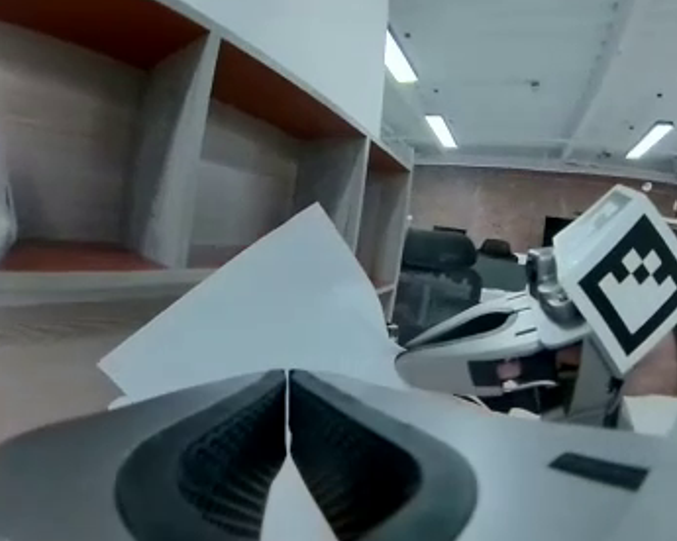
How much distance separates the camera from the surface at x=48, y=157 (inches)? about 7.4 inches
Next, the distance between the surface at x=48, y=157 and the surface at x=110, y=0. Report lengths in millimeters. about 162 millimeters
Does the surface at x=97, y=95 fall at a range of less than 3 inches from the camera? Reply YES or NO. NO
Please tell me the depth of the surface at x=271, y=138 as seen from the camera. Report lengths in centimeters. about 44.5 centimeters
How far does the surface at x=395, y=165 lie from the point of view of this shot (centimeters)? about 62.1 centimeters
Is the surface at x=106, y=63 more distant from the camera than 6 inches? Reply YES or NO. YES
